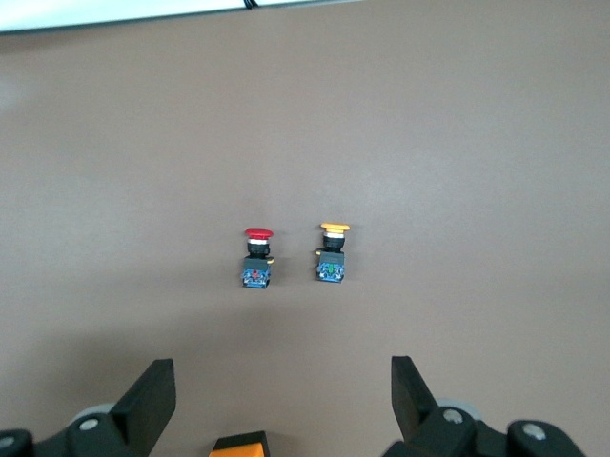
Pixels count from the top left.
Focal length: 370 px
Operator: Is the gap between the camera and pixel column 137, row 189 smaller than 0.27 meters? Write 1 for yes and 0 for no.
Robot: 0
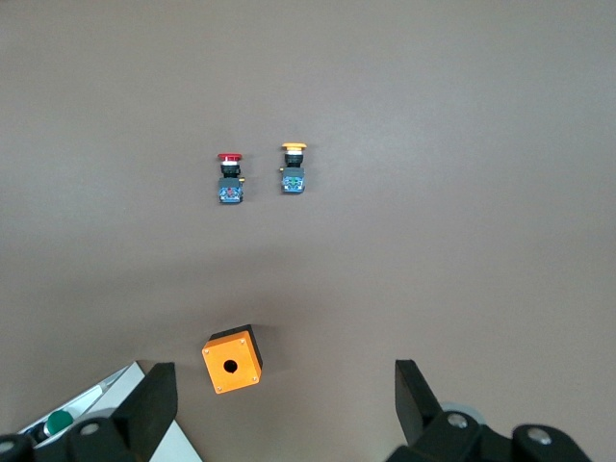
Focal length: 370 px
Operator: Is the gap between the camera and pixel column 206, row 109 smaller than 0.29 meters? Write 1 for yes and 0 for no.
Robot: 0
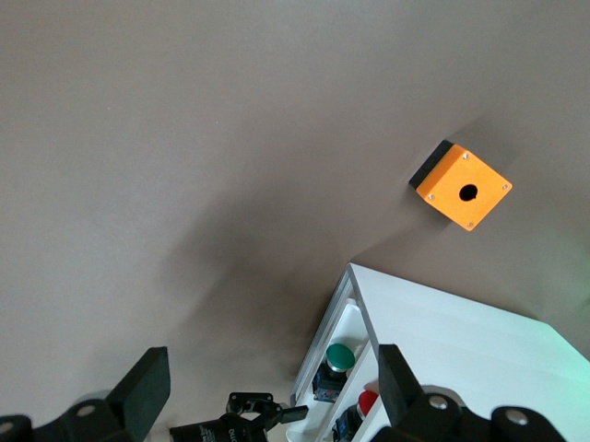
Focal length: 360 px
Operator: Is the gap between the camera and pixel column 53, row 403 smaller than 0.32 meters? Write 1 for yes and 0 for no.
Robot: 0
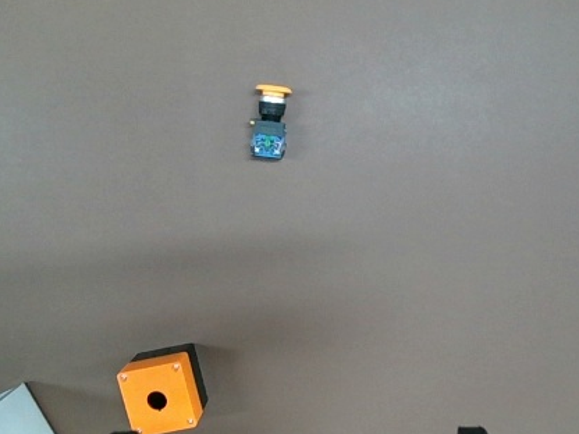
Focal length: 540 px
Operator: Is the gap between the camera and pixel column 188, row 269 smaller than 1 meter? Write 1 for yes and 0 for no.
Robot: 1
